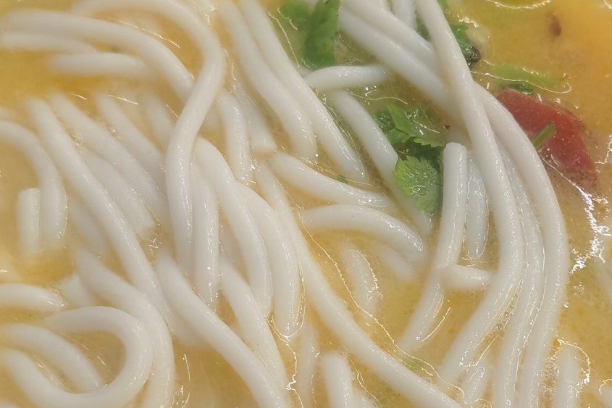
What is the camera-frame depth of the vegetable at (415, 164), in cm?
26.8
